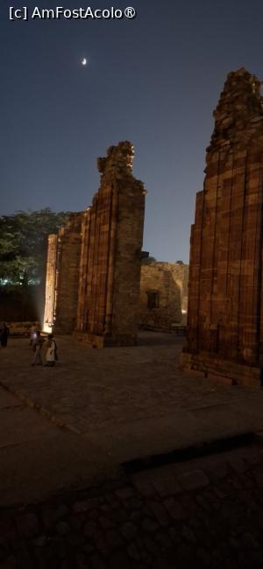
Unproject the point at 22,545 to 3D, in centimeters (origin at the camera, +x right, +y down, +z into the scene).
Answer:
(-85, 204, 269)

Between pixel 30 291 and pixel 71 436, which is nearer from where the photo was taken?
pixel 71 436

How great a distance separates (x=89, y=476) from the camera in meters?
3.32

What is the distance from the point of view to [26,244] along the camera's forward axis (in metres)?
25.7

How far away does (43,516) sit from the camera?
9.46 feet

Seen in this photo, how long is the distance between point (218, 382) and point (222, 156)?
19.3 feet

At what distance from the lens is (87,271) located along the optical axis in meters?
16.0

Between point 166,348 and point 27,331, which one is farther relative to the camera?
point 27,331

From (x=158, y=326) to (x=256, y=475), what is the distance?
833 inches

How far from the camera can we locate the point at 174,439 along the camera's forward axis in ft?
13.9

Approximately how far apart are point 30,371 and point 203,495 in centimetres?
596

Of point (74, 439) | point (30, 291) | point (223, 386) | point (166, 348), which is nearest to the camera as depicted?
point (74, 439)

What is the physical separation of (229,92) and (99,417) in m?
8.86

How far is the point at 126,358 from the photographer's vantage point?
1120cm

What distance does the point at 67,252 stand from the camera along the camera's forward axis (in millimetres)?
20234

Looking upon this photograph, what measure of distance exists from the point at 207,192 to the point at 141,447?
7452 mm

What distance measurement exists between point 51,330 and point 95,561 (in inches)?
677

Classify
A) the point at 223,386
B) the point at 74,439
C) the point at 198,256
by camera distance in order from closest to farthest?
the point at 74,439 < the point at 223,386 < the point at 198,256

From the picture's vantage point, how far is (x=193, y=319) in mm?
9508

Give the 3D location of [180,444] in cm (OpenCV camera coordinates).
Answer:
(58, 190, 411)

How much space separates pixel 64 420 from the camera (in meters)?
4.77

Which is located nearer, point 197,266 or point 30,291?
point 197,266

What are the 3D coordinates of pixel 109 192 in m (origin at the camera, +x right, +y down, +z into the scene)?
(-0.97, -4.00, 14.94)
